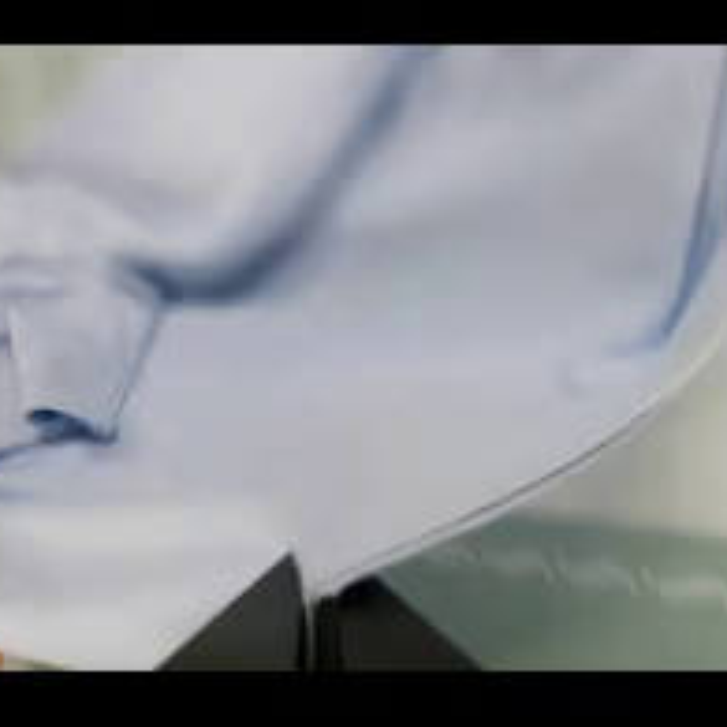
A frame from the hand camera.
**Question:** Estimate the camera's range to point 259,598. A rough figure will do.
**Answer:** 6 inches

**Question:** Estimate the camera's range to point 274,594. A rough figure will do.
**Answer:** 6 inches

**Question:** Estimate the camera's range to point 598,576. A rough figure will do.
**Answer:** 13 inches

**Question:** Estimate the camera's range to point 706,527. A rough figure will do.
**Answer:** 13 inches

